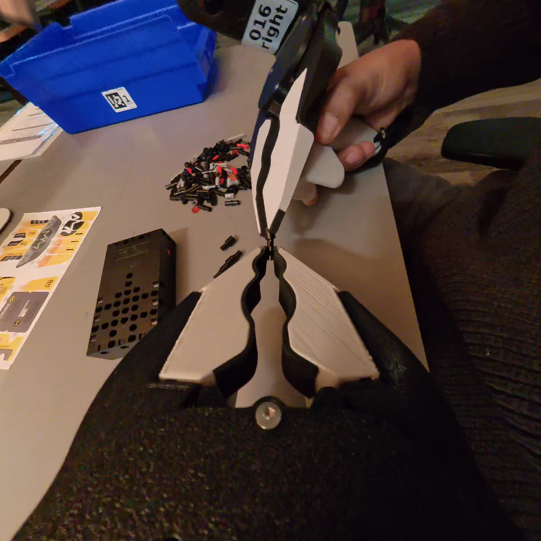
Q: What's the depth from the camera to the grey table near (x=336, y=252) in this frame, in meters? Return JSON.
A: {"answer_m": 0.196}
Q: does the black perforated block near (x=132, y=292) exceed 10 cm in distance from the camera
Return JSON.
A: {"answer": true}
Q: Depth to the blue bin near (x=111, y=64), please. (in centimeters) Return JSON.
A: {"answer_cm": 32.4}
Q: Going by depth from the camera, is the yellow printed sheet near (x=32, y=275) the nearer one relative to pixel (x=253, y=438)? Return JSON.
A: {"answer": false}
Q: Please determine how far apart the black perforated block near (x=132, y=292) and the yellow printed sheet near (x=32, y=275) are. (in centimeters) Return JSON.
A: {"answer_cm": 16.8}
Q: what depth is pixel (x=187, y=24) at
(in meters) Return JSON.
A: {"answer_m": 0.428}
